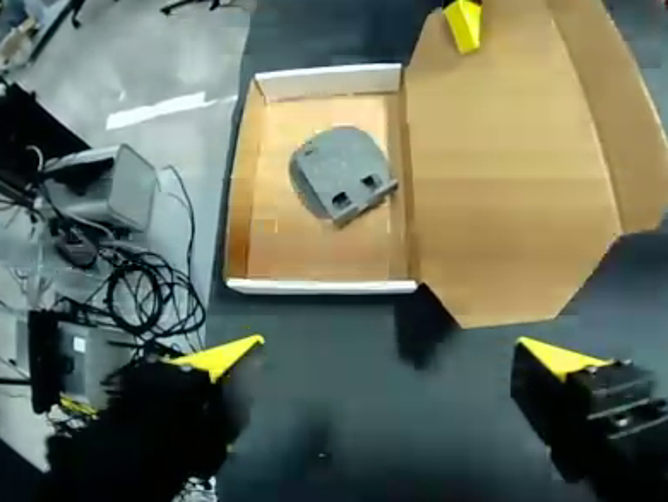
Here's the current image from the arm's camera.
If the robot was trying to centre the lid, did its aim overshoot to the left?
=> yes
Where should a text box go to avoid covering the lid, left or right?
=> left
